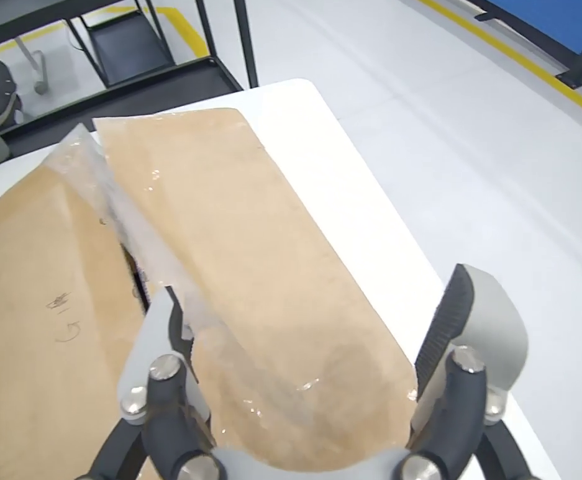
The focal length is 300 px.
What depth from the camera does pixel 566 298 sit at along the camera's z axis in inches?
35.81

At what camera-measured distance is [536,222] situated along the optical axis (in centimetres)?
108.2

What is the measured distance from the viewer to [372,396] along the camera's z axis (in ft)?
0.507

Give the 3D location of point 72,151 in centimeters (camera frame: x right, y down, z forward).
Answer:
(-16.8, -6.6, 24.4)

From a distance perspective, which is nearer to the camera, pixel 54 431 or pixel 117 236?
pixel 54 431

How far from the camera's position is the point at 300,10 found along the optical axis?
6.539 feet

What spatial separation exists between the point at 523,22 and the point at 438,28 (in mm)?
516

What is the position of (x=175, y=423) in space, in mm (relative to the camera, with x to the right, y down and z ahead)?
(-26, 41, 66)

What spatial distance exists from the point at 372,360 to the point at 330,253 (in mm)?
74

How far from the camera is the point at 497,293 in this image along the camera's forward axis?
0.079 meters

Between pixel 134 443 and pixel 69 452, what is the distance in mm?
125

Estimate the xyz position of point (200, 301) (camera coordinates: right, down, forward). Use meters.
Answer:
(-0.054, 0.039, 0.182)

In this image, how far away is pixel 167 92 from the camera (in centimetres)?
90.9

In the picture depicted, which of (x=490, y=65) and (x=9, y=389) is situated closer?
(x=9, y=389)

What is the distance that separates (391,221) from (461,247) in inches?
31.40

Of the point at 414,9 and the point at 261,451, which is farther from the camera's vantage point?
the point at 414,9

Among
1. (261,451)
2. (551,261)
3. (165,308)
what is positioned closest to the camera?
(165,308)

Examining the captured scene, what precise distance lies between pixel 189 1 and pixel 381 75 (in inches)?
54.18

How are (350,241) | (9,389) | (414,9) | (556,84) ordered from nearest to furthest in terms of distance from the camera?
(9,389)
(350,241)
(556,84)
(414,9)

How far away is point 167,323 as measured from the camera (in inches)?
3.93

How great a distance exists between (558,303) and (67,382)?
127.3 centimetres

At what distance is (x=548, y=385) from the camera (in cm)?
77.1

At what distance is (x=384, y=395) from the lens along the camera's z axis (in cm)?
15.5
